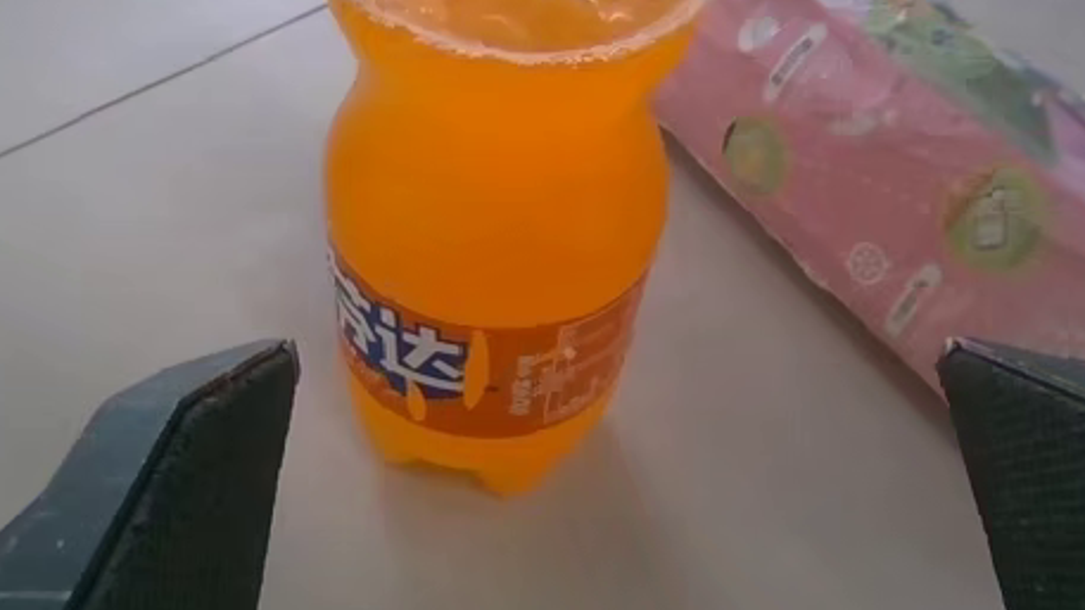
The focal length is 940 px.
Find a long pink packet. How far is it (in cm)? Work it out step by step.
Position in the image: (941, 183)
Endpoints: (828, 287), (997, 50)
Size in pixels = √((997 - 828)² + (287 - 50)²) = 291 px
Actual size ≈ 6.9 cm
Depth = focal length · actual size / size in pixels = 940 · 6.9 / 291 = 22.3 cm
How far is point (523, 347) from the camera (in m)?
0.156
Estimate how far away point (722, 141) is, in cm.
25.5
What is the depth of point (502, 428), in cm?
17.3
